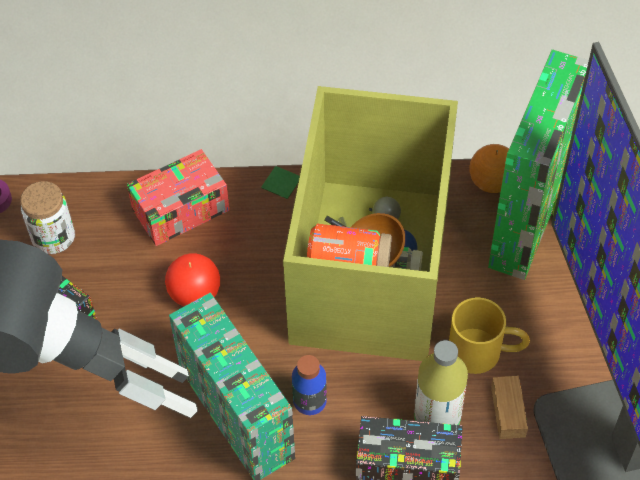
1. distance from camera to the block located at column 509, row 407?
Around 1.85 m.
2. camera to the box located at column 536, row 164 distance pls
Estimated at 1.78 m.
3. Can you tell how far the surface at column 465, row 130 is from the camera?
Estimated at 3.02 m.
